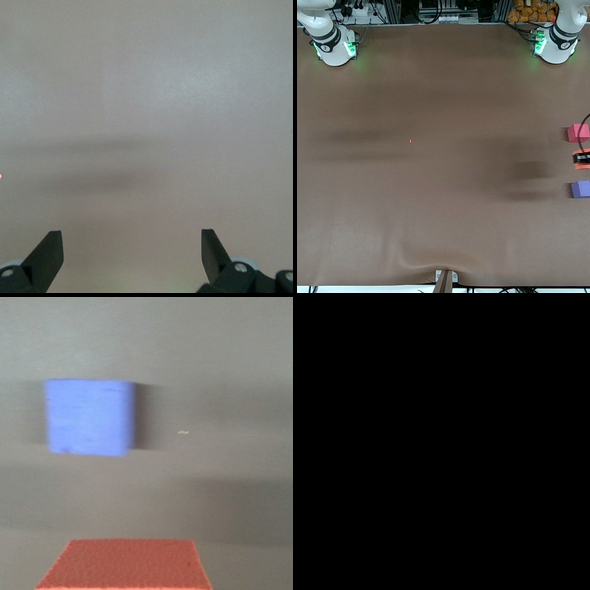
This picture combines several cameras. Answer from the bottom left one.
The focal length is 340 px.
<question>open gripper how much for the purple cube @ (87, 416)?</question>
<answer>5.8 cm</answer>
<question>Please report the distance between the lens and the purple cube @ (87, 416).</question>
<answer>26.6 cm</answer>
